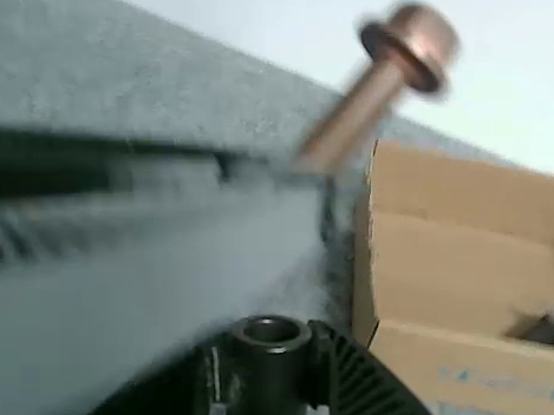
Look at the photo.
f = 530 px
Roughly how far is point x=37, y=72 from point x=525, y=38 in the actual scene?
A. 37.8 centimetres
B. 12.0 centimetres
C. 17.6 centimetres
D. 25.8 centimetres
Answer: A
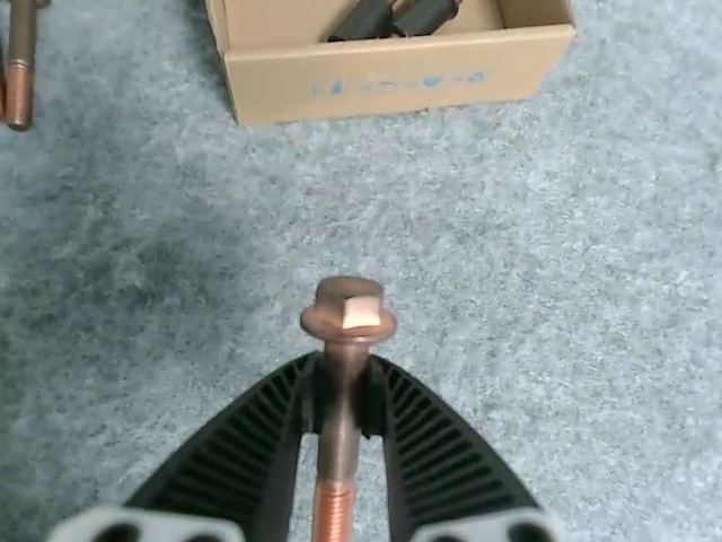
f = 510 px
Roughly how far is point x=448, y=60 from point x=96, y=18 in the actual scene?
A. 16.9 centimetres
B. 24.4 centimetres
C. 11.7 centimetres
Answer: A
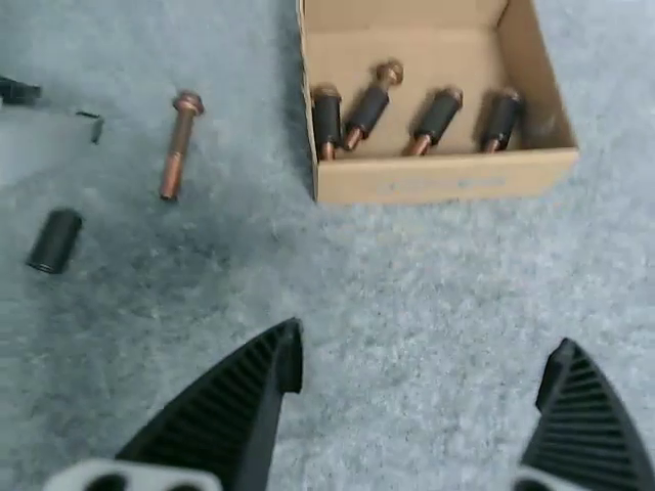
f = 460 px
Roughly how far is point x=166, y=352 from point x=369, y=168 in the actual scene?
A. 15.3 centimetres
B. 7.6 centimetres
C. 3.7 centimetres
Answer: A
